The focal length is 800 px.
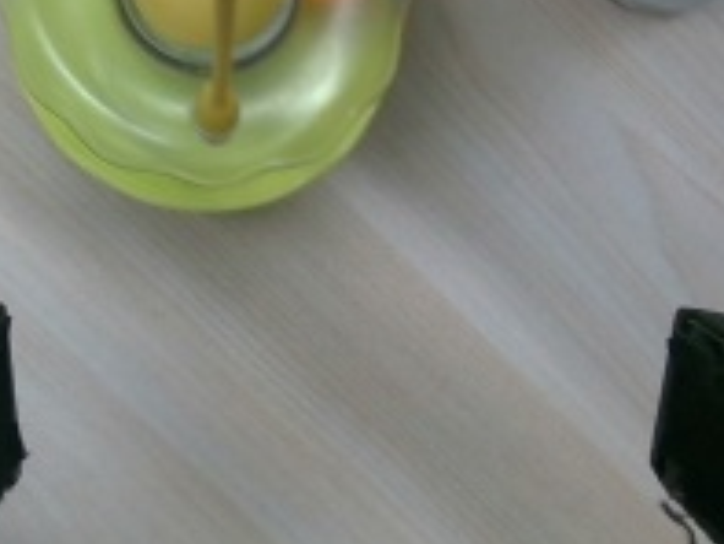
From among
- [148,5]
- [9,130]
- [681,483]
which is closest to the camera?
[681,483]

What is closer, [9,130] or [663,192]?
[9,130]

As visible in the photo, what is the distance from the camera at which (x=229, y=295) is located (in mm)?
214

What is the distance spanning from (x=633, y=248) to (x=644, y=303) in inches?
0.62

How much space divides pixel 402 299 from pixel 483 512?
64 millimetres

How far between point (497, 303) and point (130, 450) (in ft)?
0.356

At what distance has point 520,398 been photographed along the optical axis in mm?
228

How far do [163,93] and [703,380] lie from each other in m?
0.115

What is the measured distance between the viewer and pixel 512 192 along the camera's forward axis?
0.750 ft

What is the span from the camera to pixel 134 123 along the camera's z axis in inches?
6.35

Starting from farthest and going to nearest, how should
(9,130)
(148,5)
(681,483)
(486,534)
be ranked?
(486,534) → (9,130) → (148,5) → (681,483)

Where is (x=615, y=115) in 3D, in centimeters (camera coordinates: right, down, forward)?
(7.0, -4.4, 23.5)

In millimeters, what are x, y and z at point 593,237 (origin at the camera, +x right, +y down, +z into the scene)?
(64, -10, 233)

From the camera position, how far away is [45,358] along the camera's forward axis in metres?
0.205

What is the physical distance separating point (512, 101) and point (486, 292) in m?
0.053

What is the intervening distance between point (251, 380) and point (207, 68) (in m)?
0.089

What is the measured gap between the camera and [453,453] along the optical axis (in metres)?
0.224

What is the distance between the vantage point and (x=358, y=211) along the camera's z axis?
8.70 inches

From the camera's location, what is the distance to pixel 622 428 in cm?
23.3

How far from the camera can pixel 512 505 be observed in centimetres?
22.7

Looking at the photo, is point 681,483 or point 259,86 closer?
point 681,483

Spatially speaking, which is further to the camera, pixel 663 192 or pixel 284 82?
pixel 663 192

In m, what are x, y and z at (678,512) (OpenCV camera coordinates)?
(0.088, 0.068, 0.235)
